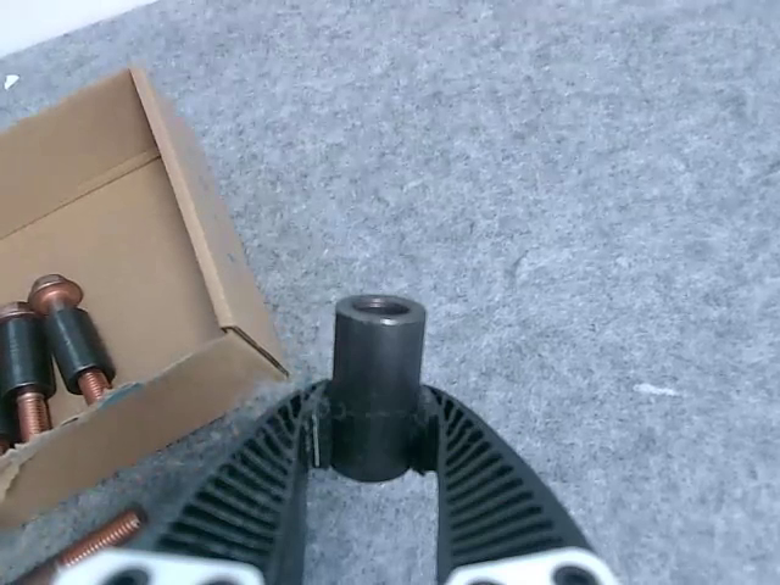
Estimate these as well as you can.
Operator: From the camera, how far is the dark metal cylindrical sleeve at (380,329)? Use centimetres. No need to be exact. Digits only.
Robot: 11
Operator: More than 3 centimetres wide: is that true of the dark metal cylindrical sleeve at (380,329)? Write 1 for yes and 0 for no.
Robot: 0
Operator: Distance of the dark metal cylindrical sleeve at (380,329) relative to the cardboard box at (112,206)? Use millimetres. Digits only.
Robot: 224
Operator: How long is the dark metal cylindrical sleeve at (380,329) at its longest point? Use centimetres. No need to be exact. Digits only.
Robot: 4
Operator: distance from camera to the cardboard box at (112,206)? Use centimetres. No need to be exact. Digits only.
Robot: 28
